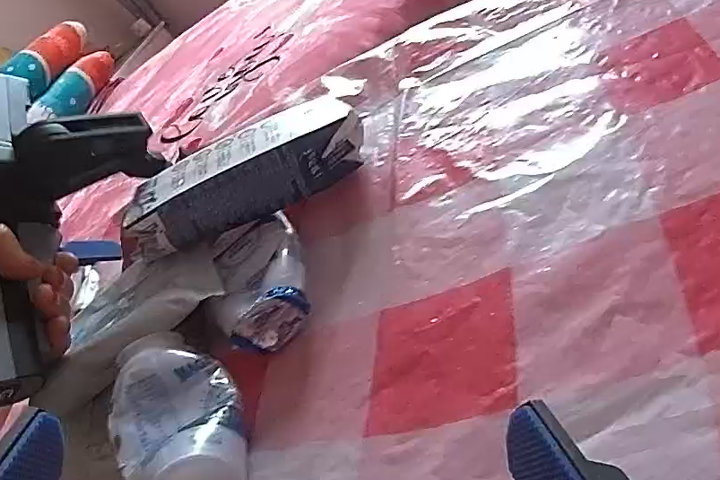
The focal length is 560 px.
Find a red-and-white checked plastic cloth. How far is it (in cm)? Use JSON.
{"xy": [600, 238], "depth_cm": 16.8}
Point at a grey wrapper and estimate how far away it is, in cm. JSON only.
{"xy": [143, 314], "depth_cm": 25.9}
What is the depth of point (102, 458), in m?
0.261
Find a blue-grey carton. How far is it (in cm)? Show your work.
Location: (250, 179)
Opposite edges: (124, 232), (361, 125)
Size in the image = sqrt((361 - 124)**2 + (232 - 125)**2) = 260 px
Real size ~ 13.9 cm
Distance = focal length * real size / size in the image = 560 * 13.9 / 260 = 29.9 cm
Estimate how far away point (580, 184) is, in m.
0.188
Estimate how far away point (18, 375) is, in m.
0.228
